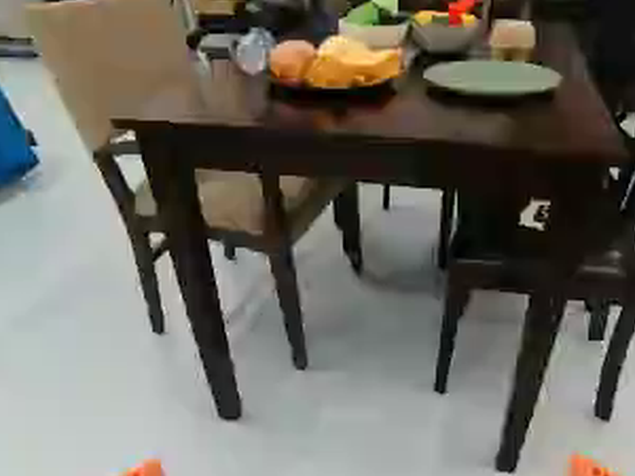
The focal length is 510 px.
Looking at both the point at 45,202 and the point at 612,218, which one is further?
the point at 45,202

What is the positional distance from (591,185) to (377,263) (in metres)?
1.07

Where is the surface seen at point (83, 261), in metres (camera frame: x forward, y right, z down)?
(1.920, -0.833, 0.097)

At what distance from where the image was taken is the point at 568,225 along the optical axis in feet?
2.39

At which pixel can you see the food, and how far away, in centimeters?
(343, 66), 93.7 centimeters

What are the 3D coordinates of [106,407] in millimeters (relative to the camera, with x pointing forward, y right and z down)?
(1260, -530, 426)

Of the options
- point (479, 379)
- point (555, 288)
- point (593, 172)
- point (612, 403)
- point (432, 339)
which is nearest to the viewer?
point (593, 172)

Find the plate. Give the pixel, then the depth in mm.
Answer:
(494,79), 999 mm

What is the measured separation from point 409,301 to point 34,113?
3084 millimetres

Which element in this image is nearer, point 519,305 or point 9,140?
point 519,305

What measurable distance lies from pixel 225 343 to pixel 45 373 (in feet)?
2.08

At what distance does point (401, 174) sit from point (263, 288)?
3.205 ft

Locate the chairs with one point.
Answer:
[104, 62]

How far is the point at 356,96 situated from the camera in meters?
0.94

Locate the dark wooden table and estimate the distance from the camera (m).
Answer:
(367, 155), 0.777 m

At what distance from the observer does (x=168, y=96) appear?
3.215 ft

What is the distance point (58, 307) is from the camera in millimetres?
1676

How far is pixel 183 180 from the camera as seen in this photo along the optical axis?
0.90 m

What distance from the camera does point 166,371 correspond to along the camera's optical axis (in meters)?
1.36

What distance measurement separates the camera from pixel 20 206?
7.831 ft

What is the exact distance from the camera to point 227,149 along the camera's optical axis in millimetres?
849
